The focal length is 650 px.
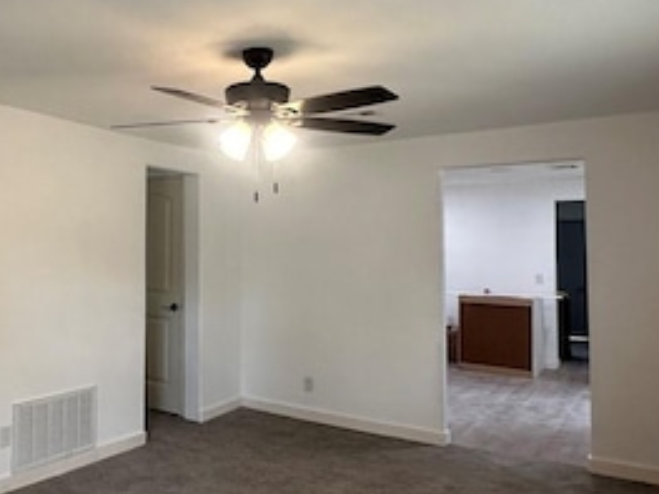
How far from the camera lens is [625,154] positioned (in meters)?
4.87

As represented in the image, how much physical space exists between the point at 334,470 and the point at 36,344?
85.1 inches

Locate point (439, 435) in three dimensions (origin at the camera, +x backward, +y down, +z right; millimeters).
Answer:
(-5358, 1414, 744)

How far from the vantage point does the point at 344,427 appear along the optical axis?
18.7ft

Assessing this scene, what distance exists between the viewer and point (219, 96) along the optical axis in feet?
11.9

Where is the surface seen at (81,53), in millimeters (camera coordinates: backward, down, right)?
(-2715, -862, -1108)

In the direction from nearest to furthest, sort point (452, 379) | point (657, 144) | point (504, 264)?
point (657, 144) < point (452, 379) < point (504, 264)

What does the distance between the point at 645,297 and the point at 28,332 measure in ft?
13.0

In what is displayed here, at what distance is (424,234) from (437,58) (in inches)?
93.2

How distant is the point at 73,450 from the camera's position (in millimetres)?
4165

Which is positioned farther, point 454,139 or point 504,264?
point 504,264

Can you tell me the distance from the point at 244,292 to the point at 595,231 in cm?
283

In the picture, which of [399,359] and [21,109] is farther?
[399,359]

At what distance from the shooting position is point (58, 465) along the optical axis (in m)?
4.04

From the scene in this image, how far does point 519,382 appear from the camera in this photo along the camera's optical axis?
7.83 meters

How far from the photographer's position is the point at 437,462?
16.0 ft

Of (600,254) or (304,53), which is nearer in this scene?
(304,53)

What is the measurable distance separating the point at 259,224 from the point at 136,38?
3569 millimetres

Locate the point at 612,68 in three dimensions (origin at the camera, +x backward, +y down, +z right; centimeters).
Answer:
(-360, -88, 131)

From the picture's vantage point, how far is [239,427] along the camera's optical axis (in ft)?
17.9

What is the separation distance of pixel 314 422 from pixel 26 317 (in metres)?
2.80

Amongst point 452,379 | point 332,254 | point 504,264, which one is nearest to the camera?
point 332,254

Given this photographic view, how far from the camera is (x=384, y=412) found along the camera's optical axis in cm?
559
